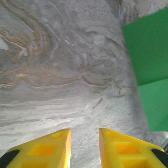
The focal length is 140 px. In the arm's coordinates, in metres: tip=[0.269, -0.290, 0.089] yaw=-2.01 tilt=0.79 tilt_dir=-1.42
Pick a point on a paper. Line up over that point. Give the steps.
Paper: at (161, 67)
Where the gripper would land: (41, 114)
Gap right in the picture ≈ 0.175 m
Gap up in the picture ≈ 0.057 m
Picture right, in the arm's axes = (cos(yaw), sin(yaw)) = (cos(-2.01), sin(-2.01)) = (-0.425, -0.905)
Picture up, in the arm's axes = (-sin(yaw), cos(yaw)) = (0.905, -0.425)
Move = gap right · picture right + gap up · picture up = 0.175 · (-0.425, -0.905) + 0.057 · (0.905, -0.425) = (-0.023, -0.183) m
Target = tip + move = (0.269, -0.290) + (-0.023, -0.183) = (0.246, -0.473) m
Length of the move = √((-0.023)² + (-0.183)²) = 0.184 m
Lined up to begin with (within 0.02 m)? 0.184 ≥ 0.02, so no
